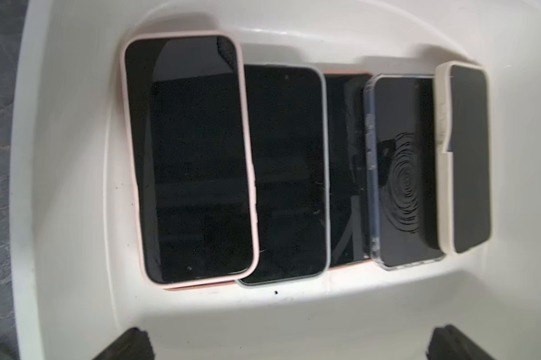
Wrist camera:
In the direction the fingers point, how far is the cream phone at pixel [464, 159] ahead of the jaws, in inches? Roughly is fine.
7 in or so.
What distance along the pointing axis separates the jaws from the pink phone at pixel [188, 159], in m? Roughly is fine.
The pink phone at pixel [188, 159] is 0.11 m ahead.
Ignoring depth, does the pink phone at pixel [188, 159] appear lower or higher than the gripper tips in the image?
The pink phone at pixel [188, 159] is higher in the image.
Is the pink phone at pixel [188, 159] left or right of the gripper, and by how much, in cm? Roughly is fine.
Estimate: 6 cm left.
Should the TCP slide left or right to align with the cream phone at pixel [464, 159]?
Right, as far as I can tell.
